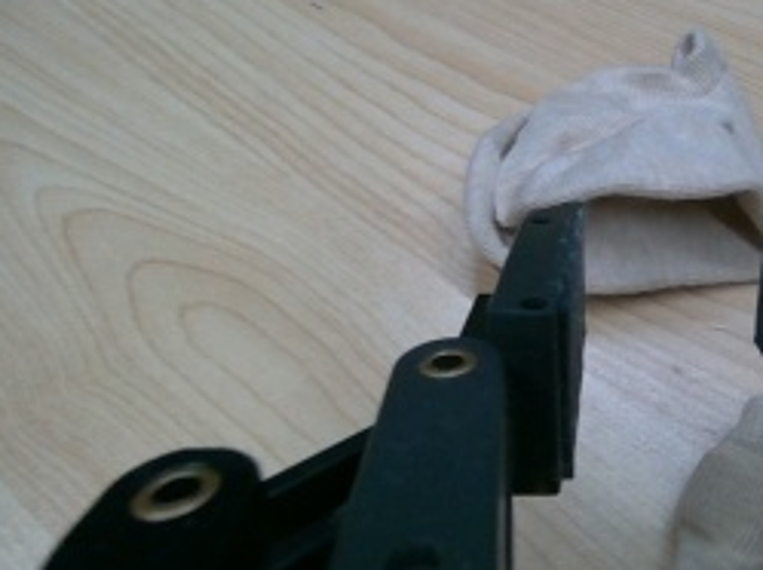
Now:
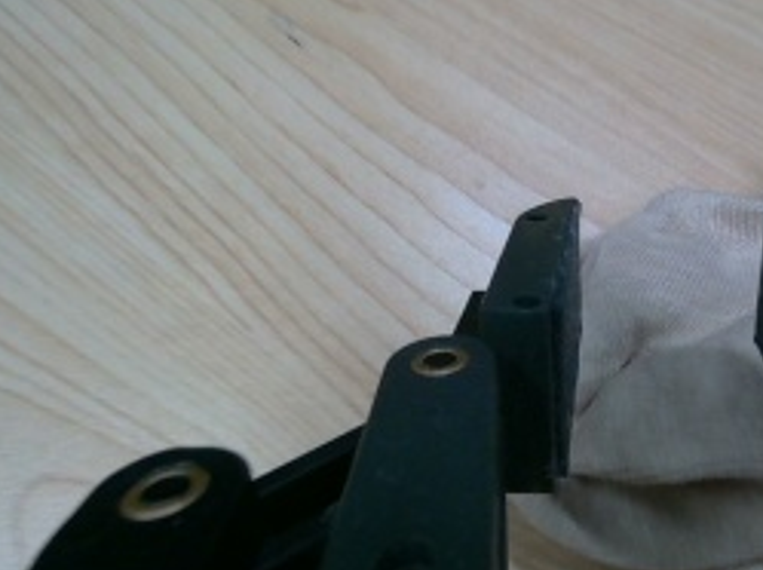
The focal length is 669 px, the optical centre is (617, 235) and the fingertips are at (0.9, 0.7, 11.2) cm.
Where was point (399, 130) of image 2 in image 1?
[397, 58]
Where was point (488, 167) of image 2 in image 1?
[464, 78]
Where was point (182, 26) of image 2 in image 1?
[232, 0]
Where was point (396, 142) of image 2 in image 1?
[394, 65]
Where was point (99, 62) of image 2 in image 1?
[173, 24]
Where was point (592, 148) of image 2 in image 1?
[542, 65]
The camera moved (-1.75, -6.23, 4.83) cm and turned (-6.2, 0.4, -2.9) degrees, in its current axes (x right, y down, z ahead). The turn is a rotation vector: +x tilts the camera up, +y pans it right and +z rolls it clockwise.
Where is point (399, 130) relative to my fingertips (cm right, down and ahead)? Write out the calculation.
In image 1: (397, 58)
Lens distortion: small
With the camera's turn undone = (397, 58) rotated by (6.2, -0.4, 2.9) degrees = (395, -34)
Parallax in y = -34 − 130 = -164 px
Pixels from centre = -34 − 235 = -269 px
Depth = (focal length × move down − pixels from centre × move ahead) / parallax = (669 × (-6.23) − (-269) × 4.83) / (-164) = (-4167.87 − (-1299.27)) / (-164) = -2868.6 / (-164) = 17.5 cm
Right of the camera = (x − centre x) × depth / focal length = (399 − 617) × 17.5 / 669 = -5.7 cm
Down from the camera = (y − centre y) × depth / focal length = (130 − 235) × 17.5 / 669 = -2.7 cm
Offset = (right, down, depth) − fingertips = (-5.7, -2.7, 17.5) − (0.9, 0.7, 11.2) = (-6.6, -3.4, 6.3) cm
Between the fingers? no
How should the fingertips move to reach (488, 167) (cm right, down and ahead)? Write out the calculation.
In image 1: (464, 78)
Lens distortion: small
With the camera's turn undone = (464, 78) rotated by (6.2, -0.4, 2.9) degrees = (464, -9)
Parallax in y = -9 − 167 = -176 px
Pixels from centre = -9 − 235 = -244 px
Depth = (focal length × move down − pixels from centre × move ahead) / parallax = (669 × (-6.23) − (-244) × 4.83) / (-176) = (-4167.87 − (-1178.52)) / (-176) = -2989.35 / (-176) = 17.0 cm
Right of the camera = (x − centre x) × depth / focal length = (488 − 617) × 17.0 / 669 = -3.3 cm
Down from the camera = (y − centre y) × depth / focal length = (167 − 235) × 17.0 / 669 = -1.7 cm
Offset = (right, down, depth) − fingertips = (-3.3, -1.7, 17.0) − (0.9, 0.7, 11.2) = (-4.2, -2.4, 5.8) cm
Between the fingers? no
